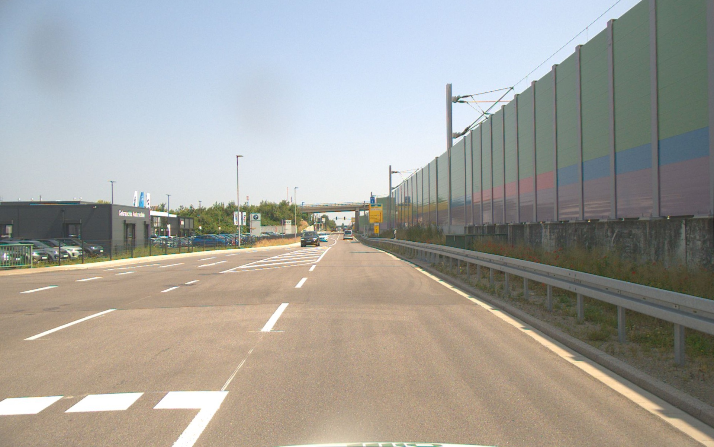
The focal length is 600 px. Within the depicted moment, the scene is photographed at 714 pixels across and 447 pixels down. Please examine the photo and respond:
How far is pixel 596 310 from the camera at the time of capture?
9.32 metres

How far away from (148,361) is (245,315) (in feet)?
10.6

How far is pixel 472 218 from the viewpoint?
30646 mm

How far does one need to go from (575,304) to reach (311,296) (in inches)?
209

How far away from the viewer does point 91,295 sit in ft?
47.0

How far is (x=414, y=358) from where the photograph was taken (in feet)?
22.3

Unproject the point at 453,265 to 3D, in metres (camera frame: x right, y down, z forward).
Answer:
(3.27, 1.55, 21.54)

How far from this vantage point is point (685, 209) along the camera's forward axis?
38.2 ft

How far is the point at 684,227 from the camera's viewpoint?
11137 mm

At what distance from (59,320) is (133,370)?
468 cm

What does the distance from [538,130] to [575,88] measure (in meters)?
3.36

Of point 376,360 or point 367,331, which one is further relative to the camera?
point 367,331

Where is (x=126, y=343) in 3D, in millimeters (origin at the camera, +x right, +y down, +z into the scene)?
(-3057, 1524, 7774)

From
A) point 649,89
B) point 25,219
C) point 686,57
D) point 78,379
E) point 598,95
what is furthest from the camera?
point 25,219

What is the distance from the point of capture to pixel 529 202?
841 inches

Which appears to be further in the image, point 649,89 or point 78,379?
point 649,89

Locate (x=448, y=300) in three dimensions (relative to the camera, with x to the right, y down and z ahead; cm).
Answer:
(173, 154, 1208)

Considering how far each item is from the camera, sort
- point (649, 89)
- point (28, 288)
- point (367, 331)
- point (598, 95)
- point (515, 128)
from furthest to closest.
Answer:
1. point (515, 128)
2. point (28, 288)
3. point (598, 95)
4. point (649, 89)
5. point (367, 331)

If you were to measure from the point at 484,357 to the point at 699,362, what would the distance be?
220cm

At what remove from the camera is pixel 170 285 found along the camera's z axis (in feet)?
54.3

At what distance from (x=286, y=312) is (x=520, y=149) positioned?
14.7 m

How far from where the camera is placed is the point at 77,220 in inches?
1911

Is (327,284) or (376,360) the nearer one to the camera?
(376,360)
